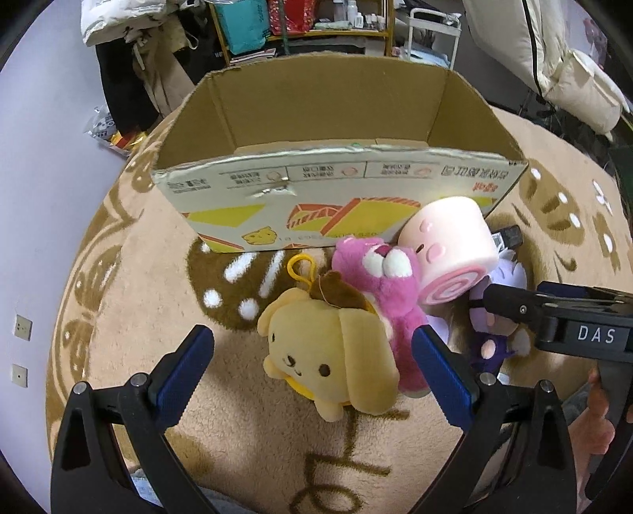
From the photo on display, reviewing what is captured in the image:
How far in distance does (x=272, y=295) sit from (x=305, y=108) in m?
0.19

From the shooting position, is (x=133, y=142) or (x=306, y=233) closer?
(x=306, y=233)

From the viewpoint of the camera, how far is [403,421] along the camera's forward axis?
0.15 meters

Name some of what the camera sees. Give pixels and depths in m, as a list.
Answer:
- cardboard box [336,206]: 0.154 m
- yellow dog plush [328,356]: 0.115 m
- pink bear [380,277]: 0.146 m
- pink roll cushion [451,253]: 0.126 m
- tan rug [131,316]: 0.193 m

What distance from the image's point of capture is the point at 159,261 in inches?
8.56

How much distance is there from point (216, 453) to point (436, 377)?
0.592 ft

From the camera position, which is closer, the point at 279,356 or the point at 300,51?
the point at 279,356

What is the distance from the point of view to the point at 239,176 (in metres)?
0.12

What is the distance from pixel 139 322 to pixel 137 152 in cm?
36.2

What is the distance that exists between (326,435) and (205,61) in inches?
50.40

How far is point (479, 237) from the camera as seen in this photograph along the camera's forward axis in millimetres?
125

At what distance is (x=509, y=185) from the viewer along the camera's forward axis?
0.423 feet

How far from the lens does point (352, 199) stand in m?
0.15

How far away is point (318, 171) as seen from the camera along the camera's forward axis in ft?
0.40

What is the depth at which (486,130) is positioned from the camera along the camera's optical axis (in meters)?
0.14

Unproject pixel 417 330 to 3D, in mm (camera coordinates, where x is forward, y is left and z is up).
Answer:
(101, -48, -33)

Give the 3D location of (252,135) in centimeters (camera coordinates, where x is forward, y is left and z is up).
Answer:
(24.8, 6.9, 14.1)

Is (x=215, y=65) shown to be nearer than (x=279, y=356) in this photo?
No
